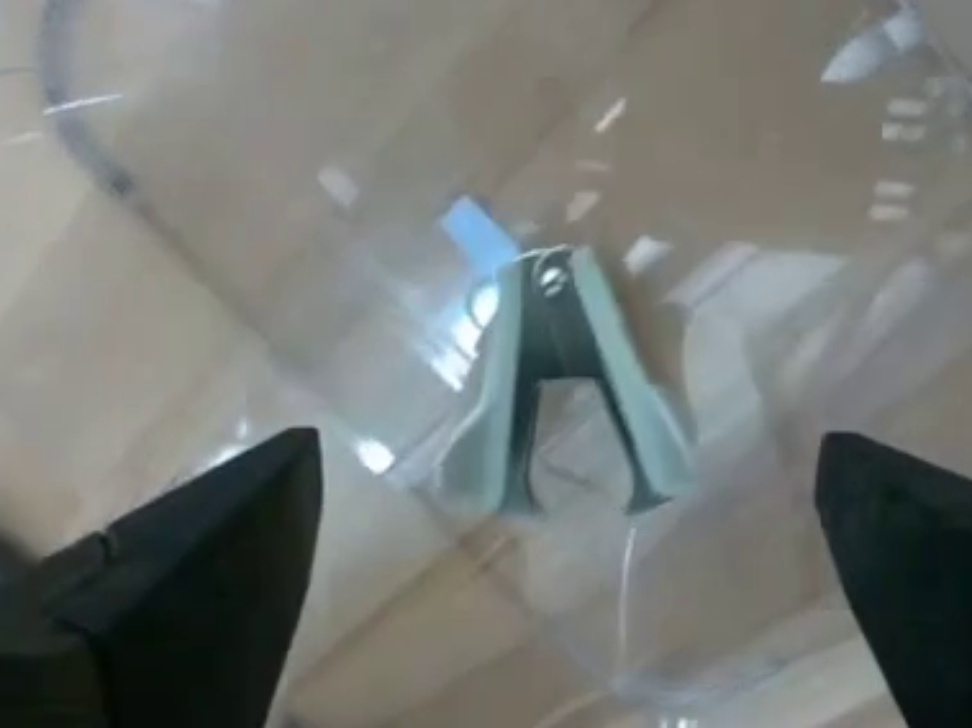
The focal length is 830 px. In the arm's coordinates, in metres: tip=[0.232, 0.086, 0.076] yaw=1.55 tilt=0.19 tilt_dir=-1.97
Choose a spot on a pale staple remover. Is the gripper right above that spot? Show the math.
Pale staple remover: pixel (555, 339)
Spot straight below the gripper: (605, 339)
Offset right in the image ≈ -0.011 m
Offset up in the image ≈ -0.001 m
Image right, in the arm's axes = (cos(yaw), sin(yaw)) = (cos(1.55), sin(1.55)) = (0.021, 1.000)
Image up, in the arm's axes = (-sin(yaw), cos(yaw)) = (-1.000, 0.021)
Move = offset right × image right + offset up × image up = -0.011 × (0.021, 1.000) + (-0.001) × (-1.000, 0.021) = (0.001, -0.011) m
New position = tip + move = (0.232, 0.086) + (0.001, -0.011) = (0.233, 0.075) m
Length of the move = √(0.001² + (-0.011)²) = 0.011 m
Lined up (within 0.02 m)? 0.011 < 0.02, so yes
